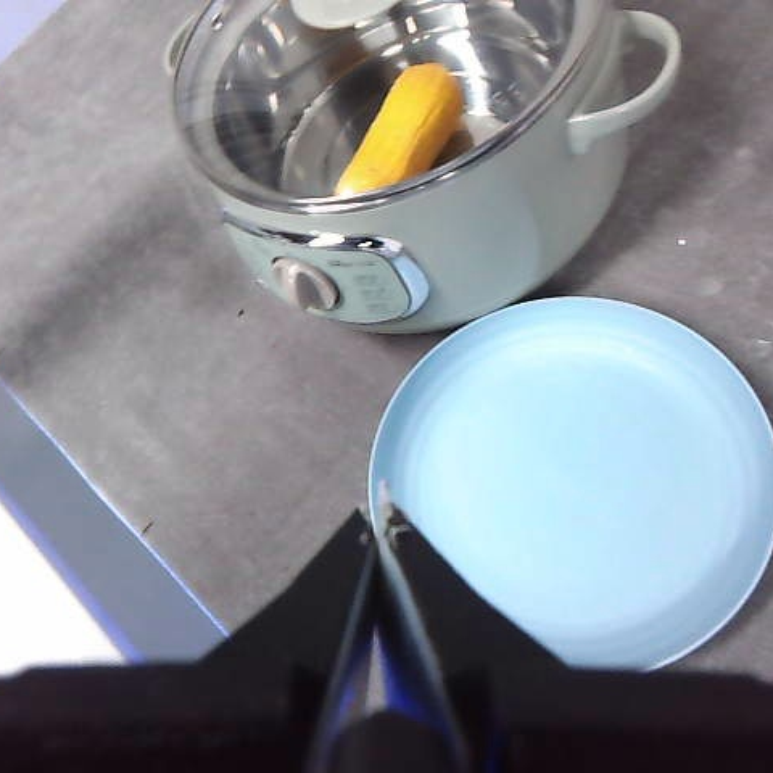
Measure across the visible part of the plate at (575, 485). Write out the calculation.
True span ≈ 19.9 cm
Edge pixels: (432, 351), (755, 589)
Span in the image = √((755 - 432)² + (589 - 351)²) = 401 px
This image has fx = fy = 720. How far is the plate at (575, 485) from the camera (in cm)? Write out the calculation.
Depth = focal length · true span / span in the image = 720 · 19.9 / 401 = 35.7 cm
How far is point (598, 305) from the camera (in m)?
0.402
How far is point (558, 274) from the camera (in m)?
0.446
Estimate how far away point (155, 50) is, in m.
0.687
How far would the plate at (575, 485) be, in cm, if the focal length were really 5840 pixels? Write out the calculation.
Depth = focal length · true span / span in the image = 5840 · 19.9 / 401 = 289.8 cm
